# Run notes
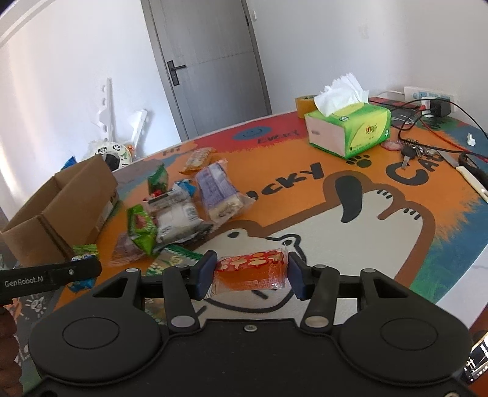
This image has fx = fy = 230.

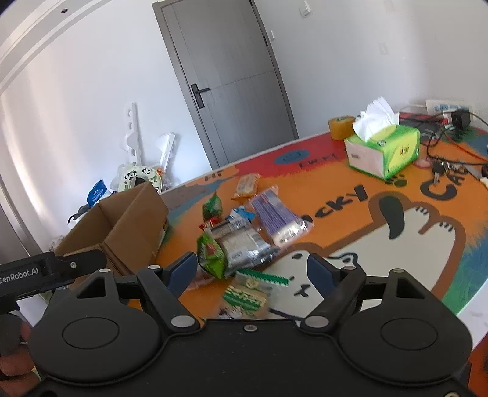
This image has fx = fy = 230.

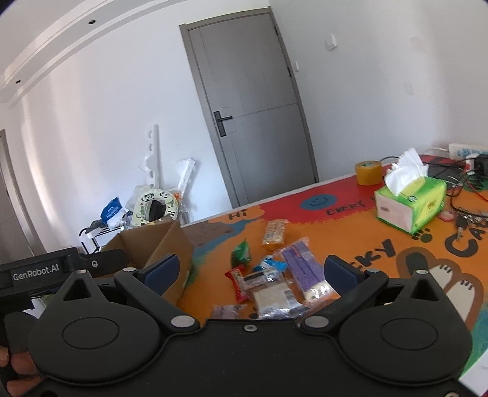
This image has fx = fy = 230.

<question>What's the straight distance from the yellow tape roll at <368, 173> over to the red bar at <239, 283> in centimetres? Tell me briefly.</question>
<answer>Roughly 45.2 centimetres in a straight line.</answer>
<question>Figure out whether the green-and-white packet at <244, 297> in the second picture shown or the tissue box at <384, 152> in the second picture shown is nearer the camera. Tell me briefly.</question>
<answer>Closer: the green-and-white packet</answer>
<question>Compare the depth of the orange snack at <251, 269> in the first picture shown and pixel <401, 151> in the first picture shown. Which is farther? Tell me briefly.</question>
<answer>Pixel <401, 151> in the first picture shown, I'd say.</answer>
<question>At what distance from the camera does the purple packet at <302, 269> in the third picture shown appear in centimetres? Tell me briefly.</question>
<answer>Maybe 30.3 centimetres.</answer>
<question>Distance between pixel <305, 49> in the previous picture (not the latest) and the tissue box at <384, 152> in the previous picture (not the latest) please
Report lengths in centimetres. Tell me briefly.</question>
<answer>Straight line: 129.3 centimetres.</answer>
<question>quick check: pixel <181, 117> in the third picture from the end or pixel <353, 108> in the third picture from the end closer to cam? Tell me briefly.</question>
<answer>I'd say pixel <353, 108> in the third picture from the end.</answer>
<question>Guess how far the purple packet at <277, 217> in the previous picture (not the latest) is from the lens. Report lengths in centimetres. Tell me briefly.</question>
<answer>Close to 30.3 centimetres.</answer>
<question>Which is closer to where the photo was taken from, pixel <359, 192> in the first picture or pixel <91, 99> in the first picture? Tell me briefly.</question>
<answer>The nearer one is pixel <359, 192> in the first picture.</answer>
